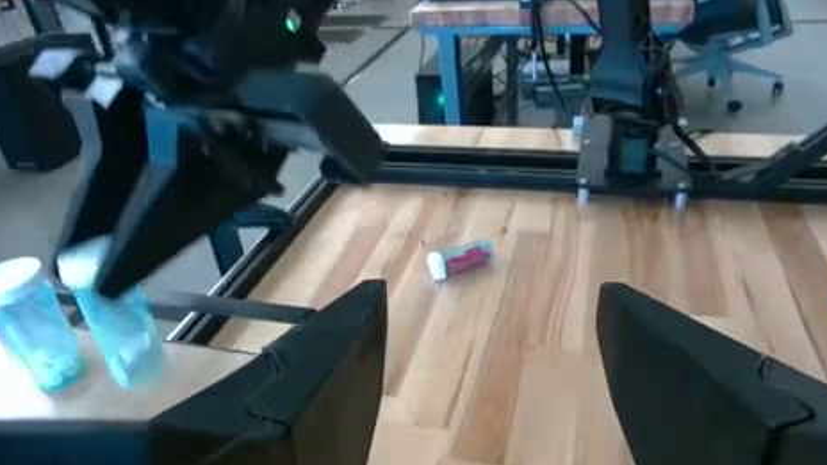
left or right to line up w/ the small bottle at (9, 287)? Answer: Left.
How far away along the pointing direction is the small bottle at (9, 287) from the gripper fingertips? Answer: 12.5 cm.
